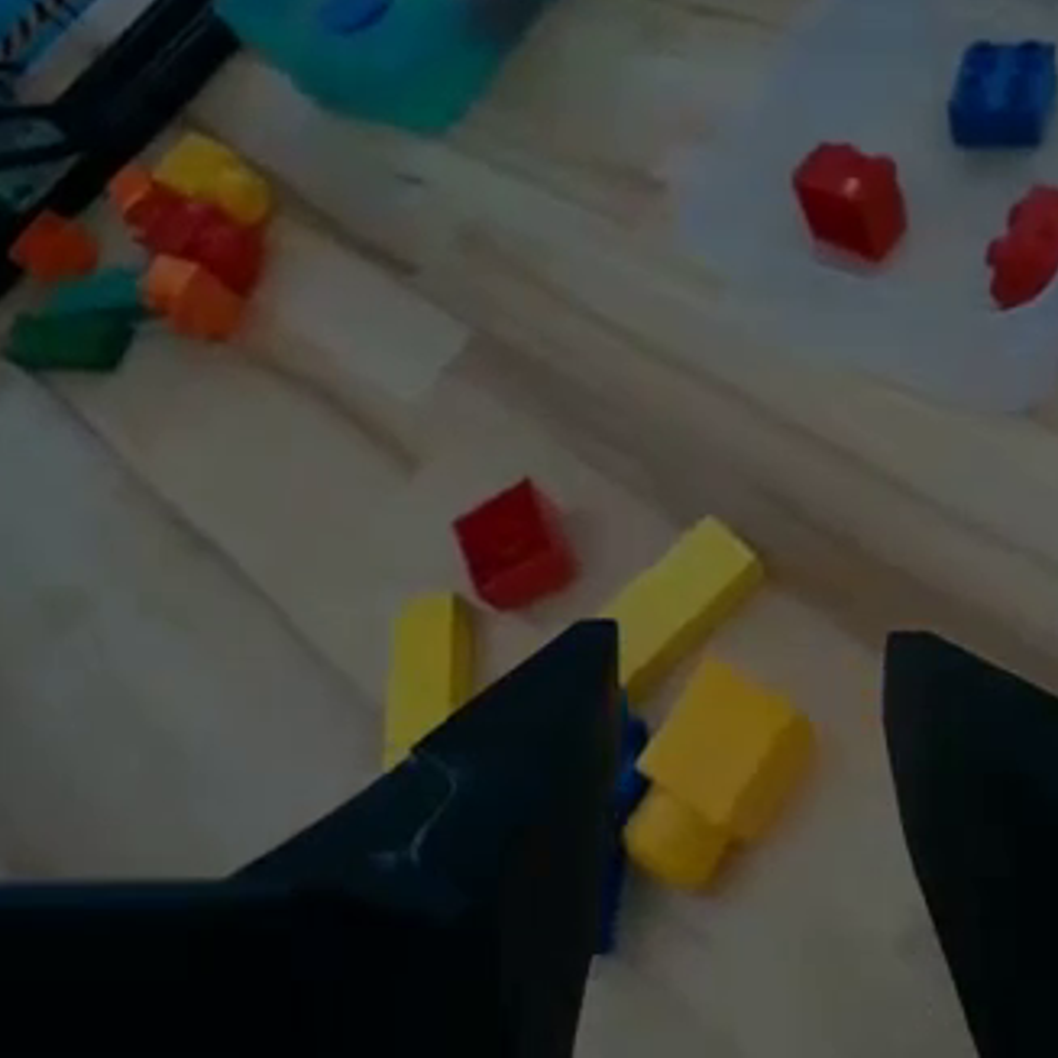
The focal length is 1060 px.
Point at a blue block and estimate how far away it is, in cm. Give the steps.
Pixel: (1001, 101)
Endpoints: (952, 95), (1056, 95)
Size in the image = 1056 - 952 = 104 px
Physical size ~ 3.6 cm
Distance from the camera = focal length * physical size / size in the image = 1060 * 3.6 / 104 = 36.7 cm
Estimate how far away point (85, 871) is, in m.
0.380
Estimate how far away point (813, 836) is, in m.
0.298
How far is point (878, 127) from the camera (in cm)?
41.0
